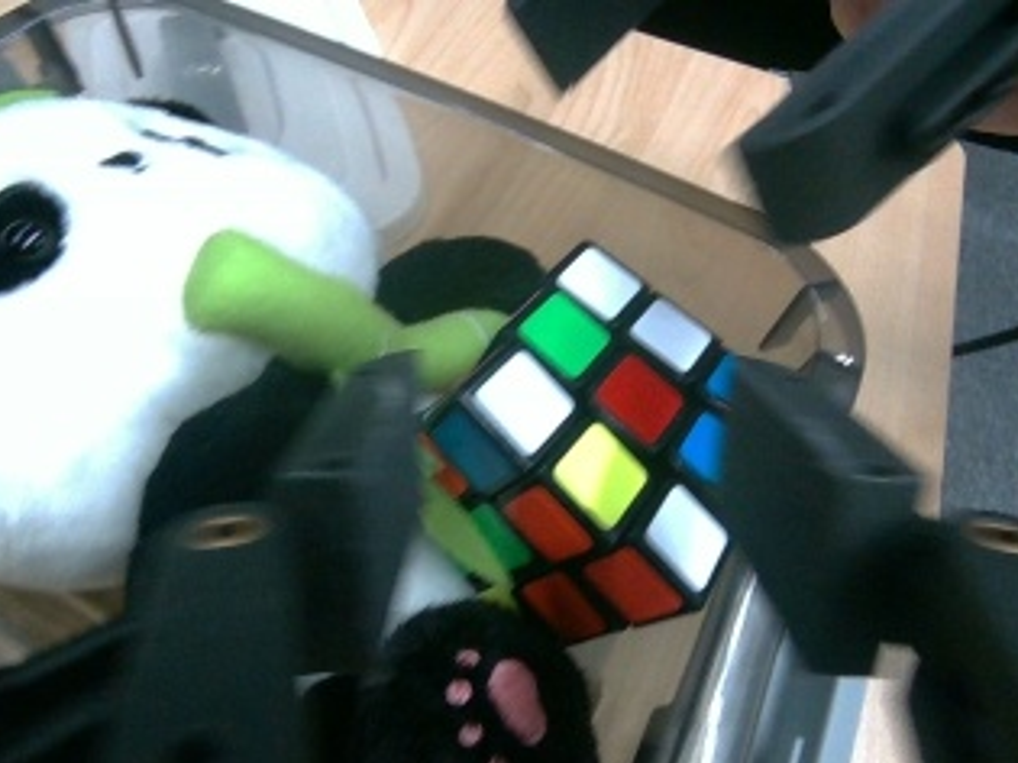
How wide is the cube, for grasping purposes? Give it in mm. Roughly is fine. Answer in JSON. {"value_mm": 52}
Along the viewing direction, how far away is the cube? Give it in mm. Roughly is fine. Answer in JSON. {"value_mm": 124}
